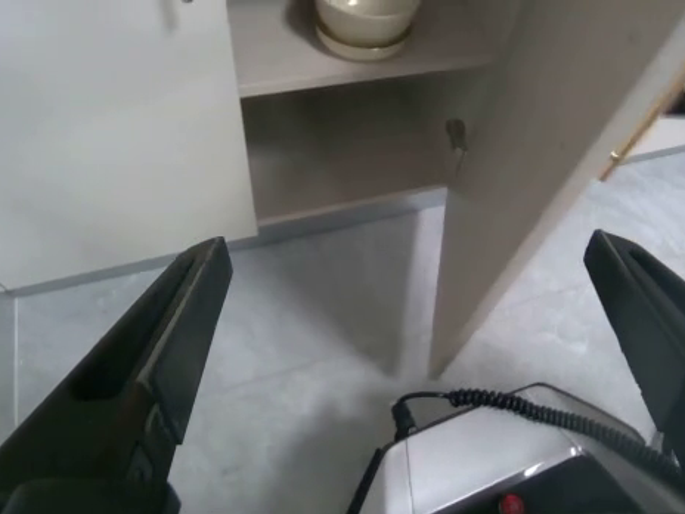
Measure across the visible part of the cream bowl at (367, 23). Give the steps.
Actual size ≈ 11.2 cm
Endpoints: (324, 23), (409, 23)
Size in the image = 409 - 324 = 85 px
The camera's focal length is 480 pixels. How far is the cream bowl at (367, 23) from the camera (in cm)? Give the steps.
Distance = focal length · actual size / size in the image = 480 · 11.2 / 85 = 63.2 cm
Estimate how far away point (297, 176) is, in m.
0.89
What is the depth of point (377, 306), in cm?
95.1
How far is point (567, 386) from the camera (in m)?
0.95
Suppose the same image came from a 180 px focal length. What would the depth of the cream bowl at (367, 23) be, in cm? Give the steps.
Distance = focal length · actual size / size in the image = 180 · 11.2 / 85 = 23.7 cm
